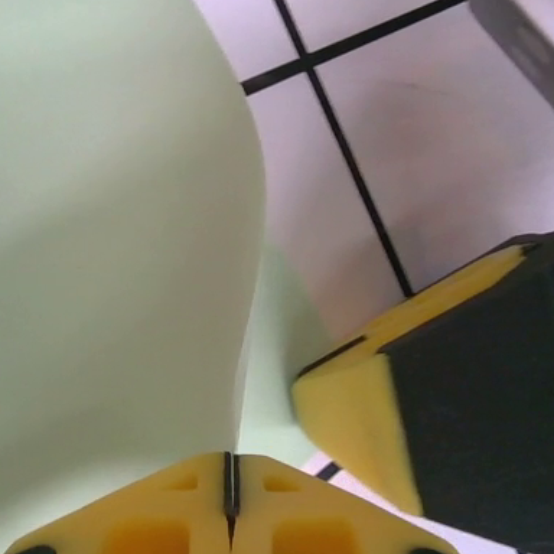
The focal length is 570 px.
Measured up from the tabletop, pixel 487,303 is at 2 inches.
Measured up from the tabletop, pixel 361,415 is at 1 inch.
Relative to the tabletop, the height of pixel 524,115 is 0 inches.
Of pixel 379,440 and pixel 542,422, pixel 379,440 is lower.
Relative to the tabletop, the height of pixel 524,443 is 2 inches.
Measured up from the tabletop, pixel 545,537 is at 2 inches.
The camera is 5 inches above the tabletop.
